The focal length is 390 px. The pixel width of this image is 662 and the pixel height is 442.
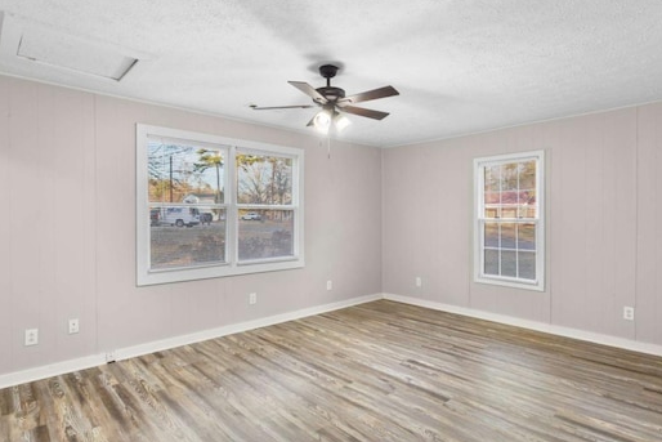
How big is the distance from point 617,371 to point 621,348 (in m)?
0.76

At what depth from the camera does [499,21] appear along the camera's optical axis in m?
2.24

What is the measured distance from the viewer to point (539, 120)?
4602mm

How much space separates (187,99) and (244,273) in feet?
6.71

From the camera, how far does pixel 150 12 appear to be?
2.12m

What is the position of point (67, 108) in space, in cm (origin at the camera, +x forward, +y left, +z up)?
(338, 234, 100)

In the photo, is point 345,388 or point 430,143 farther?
point 430,143

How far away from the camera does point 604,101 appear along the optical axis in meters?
3.84

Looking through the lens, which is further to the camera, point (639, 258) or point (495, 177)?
point (495, 177)

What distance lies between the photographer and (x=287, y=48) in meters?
2.58

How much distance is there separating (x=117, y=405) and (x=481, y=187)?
4.67 m

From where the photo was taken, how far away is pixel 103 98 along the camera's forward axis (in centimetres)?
358

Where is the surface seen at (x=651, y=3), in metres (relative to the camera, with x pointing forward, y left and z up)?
(2.03, -1.70, 1.16)

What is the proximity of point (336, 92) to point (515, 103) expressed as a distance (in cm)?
209

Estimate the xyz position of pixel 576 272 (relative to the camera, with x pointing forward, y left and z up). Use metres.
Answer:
(4.43, -2.77, -0.58)

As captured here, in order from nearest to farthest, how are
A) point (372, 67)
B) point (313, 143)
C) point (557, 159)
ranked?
point (372, 67) < point (557, 159) < point (313, 143)

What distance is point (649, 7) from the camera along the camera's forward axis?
6.79ft

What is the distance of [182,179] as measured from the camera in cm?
417

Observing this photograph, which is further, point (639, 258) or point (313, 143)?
point (313, 143)

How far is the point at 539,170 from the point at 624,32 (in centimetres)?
250

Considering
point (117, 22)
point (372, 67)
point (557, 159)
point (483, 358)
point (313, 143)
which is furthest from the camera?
point (313, 143)

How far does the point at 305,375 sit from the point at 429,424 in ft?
3.80

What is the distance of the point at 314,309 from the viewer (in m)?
5.38
